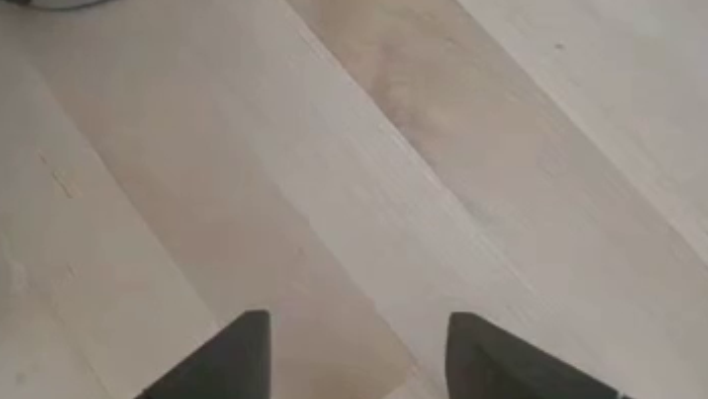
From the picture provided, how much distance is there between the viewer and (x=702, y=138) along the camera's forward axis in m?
0.227

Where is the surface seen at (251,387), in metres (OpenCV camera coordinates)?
(-0.013, 0.024, 0.082)

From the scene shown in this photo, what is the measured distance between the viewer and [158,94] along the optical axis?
250mm

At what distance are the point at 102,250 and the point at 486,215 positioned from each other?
0.139 m

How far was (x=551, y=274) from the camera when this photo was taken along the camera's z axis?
22.1 cm

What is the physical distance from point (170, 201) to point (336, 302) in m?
0.072

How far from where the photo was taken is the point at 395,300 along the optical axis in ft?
0.734

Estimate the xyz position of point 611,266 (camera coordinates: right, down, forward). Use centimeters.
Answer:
(8.4, 2.2, 22.0)

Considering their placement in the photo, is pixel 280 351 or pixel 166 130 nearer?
pixel 280 351

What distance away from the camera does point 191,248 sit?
0.235m

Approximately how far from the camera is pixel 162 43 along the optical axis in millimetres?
255

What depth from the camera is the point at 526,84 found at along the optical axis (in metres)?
0.237

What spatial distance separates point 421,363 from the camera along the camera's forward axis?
218mm

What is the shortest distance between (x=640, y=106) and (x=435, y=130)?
0.069 meters

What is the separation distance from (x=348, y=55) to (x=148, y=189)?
8.9cm

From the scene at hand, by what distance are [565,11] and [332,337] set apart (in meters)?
0.142

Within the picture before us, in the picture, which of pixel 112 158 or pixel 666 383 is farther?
pixel 112 158

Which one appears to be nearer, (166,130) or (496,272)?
(496,272)

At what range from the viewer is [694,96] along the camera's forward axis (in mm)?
231

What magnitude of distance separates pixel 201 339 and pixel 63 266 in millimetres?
61

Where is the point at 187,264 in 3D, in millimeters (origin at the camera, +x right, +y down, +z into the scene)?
(-61, 23, 233)
